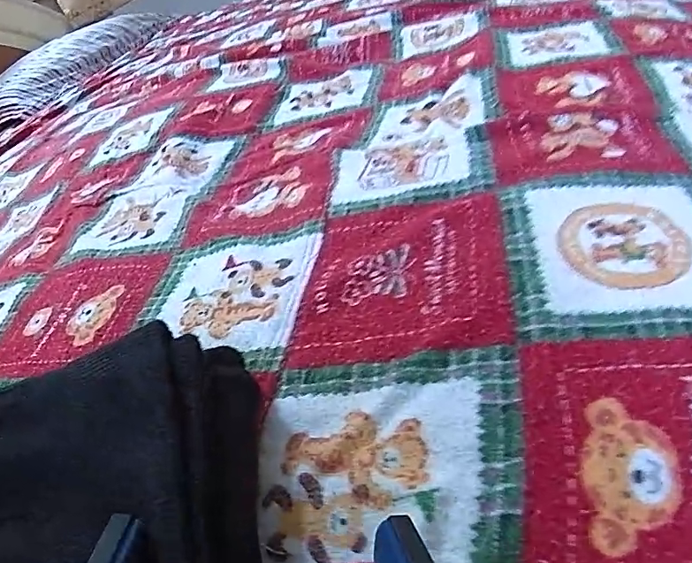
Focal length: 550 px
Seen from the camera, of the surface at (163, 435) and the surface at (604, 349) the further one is the surface at (604, 349).
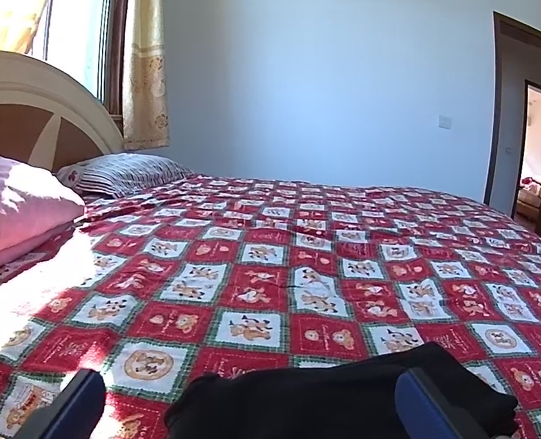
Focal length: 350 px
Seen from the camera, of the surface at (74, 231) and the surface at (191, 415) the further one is the surface at (74, 231).
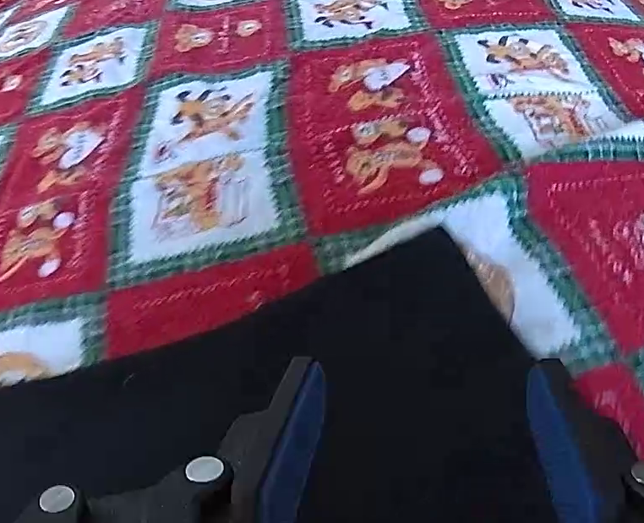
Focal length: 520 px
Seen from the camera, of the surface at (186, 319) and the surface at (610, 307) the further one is the surface at (186, 319).
